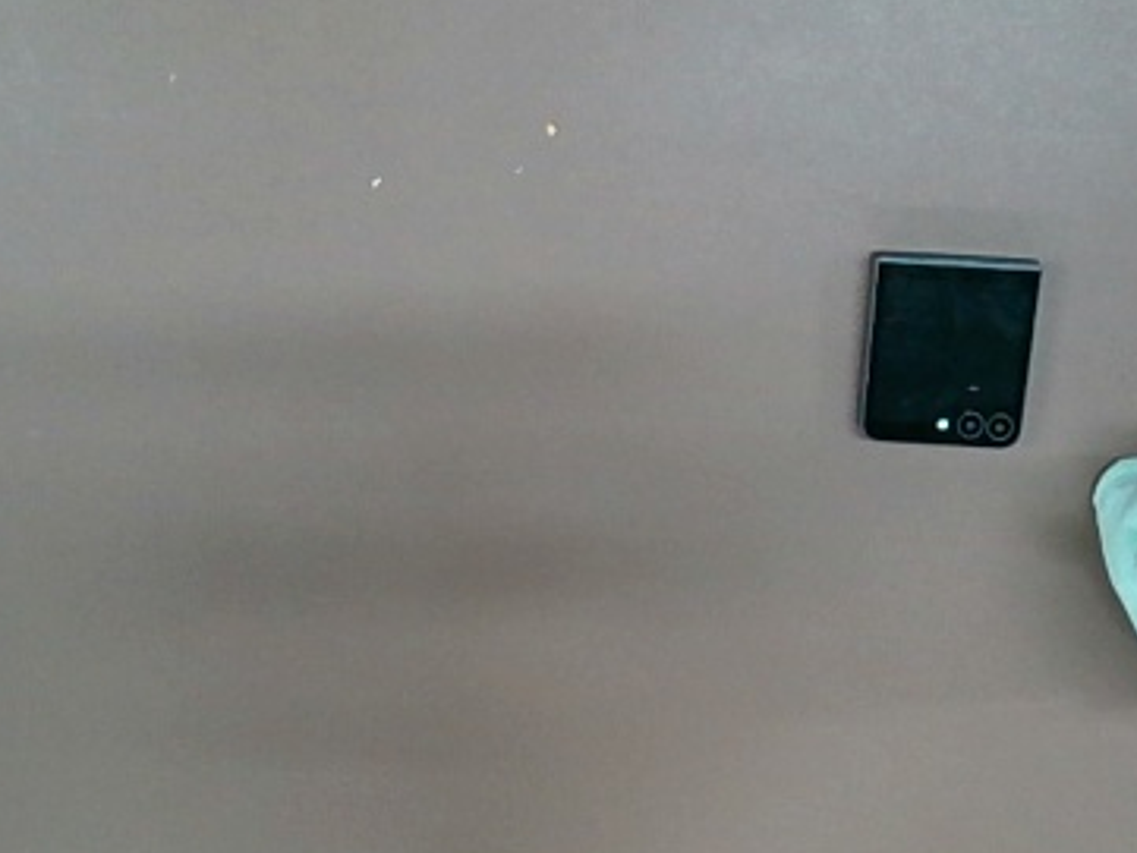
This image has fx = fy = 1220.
the black phone depth from viewpoint - 53 centimetres
estimated width of the black phone - 7 centimetres
